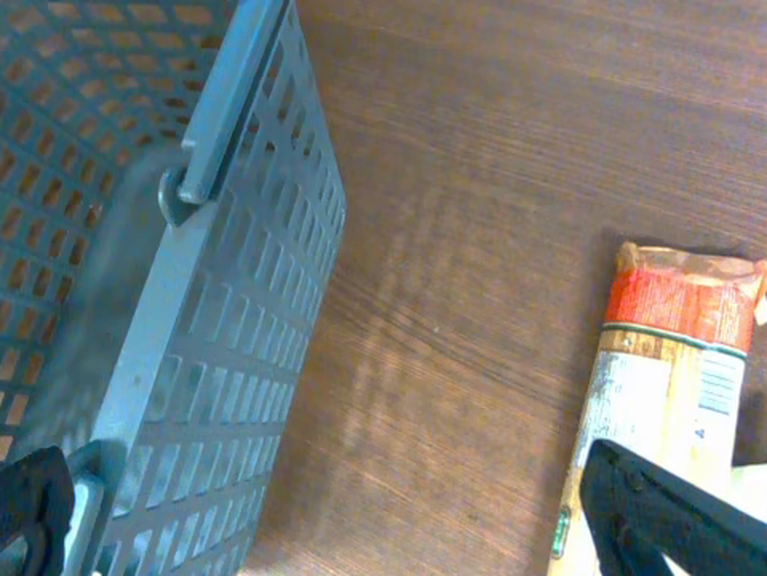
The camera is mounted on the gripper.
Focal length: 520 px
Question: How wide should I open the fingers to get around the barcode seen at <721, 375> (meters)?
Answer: Around 0.025 m across.

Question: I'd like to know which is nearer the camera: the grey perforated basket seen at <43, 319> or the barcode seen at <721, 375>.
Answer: The barcode.

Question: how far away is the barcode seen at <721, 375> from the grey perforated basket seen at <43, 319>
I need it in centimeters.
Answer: About 51.5 cm, straight-line.

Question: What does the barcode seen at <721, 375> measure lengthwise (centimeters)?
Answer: I'd guess 3.7 cm.

